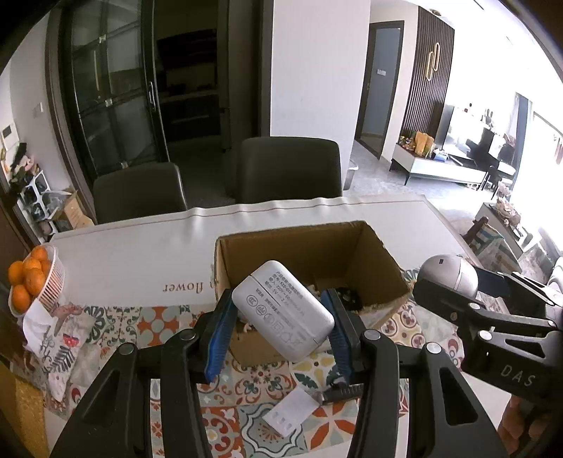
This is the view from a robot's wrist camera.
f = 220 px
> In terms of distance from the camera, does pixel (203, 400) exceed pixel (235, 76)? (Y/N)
N
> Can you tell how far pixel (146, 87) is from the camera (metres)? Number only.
0.903
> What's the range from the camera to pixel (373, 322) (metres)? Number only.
0.253
